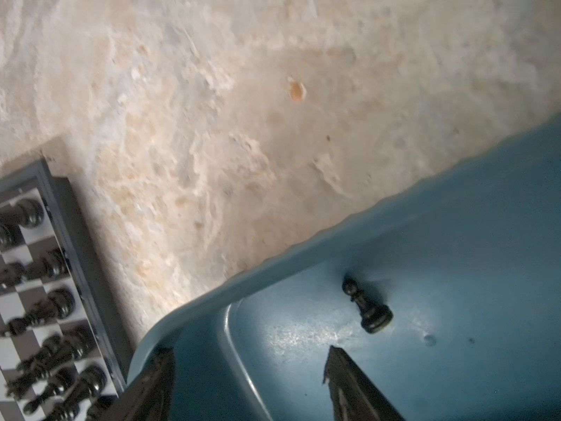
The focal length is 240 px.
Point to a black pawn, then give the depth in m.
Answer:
(368, 308), 0.121 m

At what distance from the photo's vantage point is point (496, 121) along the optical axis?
0.114 m

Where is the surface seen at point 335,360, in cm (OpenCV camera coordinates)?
(1.9, 5.0, 8.4)

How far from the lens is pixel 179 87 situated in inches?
5.11

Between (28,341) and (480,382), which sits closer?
(480,382)

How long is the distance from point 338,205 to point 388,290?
0.046 meters

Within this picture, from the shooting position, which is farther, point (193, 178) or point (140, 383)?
point (193, 178)

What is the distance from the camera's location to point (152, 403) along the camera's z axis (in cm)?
6.4

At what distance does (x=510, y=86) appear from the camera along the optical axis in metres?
0.112

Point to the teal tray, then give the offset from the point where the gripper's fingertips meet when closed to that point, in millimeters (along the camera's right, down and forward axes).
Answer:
[471, 218], offset (95, -53, 25)

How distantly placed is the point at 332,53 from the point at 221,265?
0.390ft

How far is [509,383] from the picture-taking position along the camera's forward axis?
12.4cm

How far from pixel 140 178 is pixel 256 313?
0.106 meters

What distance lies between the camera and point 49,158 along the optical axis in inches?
5.78

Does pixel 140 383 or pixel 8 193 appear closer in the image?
pixel 140 383

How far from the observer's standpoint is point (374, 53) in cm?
11.7

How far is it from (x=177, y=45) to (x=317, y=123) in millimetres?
85

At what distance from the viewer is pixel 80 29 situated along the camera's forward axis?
132 mm

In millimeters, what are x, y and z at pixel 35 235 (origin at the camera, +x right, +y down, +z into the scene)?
(-158, 14, 132)
